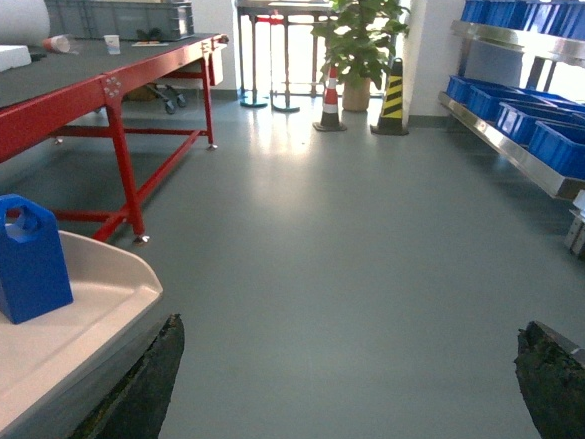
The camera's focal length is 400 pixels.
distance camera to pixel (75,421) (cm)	6
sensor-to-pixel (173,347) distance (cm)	10
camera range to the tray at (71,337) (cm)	32
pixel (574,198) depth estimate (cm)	180
